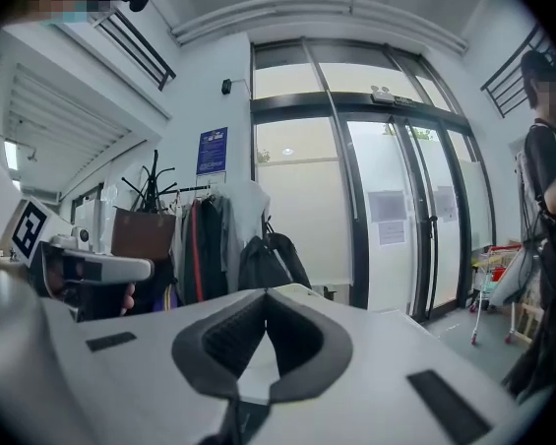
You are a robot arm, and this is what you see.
Between the spot at pixel [287, 159] and the spot at pixel [181, 192], the one lying at greater depth is the spot at pixel [287, 159].
The distance between the lens and the spot at pixel [208, 130] is 3.9 feet.
The camera sees the spot at pixel [236, 92] at a depth of 4.0 feet.
The spot at pixel [240, 101] lies at roughly 3.9 feet from the camera.
The distance from the spot at pixel [287, 159] to the spot at pixel [339, 107] is 2.9 feet.
